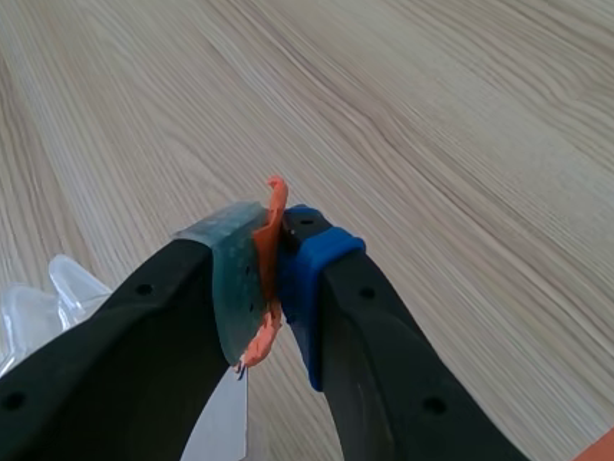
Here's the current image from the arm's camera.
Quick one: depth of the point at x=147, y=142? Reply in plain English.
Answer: Around 371mm.
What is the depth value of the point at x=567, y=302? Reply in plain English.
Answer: That's 248mm.
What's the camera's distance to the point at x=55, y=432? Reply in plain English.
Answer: Looks like 62mm.
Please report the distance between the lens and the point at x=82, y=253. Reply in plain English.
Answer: Roughly 339mm from the viewpoint.
